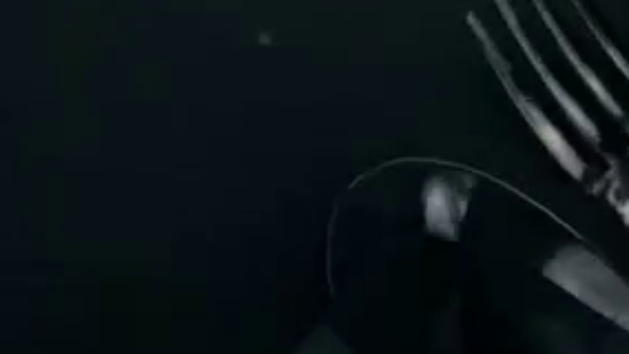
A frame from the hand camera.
[request] depth from camera for pixel (x=355, y=240)
Use inches.
[reply] 4.5 in.
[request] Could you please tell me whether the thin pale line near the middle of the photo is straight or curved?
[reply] It is curved.
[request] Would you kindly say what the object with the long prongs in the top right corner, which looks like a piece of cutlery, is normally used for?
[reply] It looks like a fork, which is normally used for picking up and eating food.
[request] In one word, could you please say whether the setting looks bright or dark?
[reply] Dark
[request] Not the pixel distance, the real one: how far is pixel (x=355, y=240) from pixel (x=539, y=275)? Use inches.
[reply] 1.3 in.
